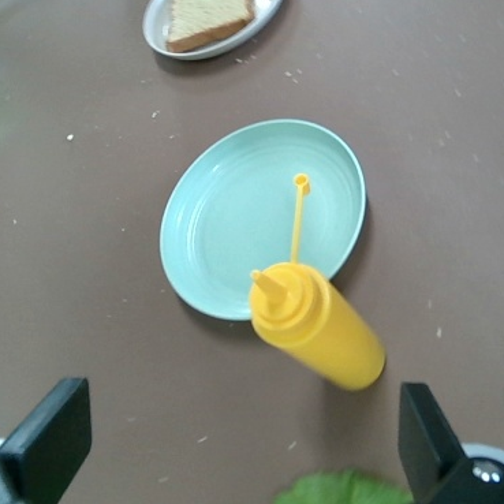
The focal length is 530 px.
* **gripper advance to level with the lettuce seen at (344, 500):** 16.9 centimeters
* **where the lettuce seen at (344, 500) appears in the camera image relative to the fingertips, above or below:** below
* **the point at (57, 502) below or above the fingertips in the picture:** below
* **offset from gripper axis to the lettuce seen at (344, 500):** 5.2 centimeters right, then 16.0 centimeters down
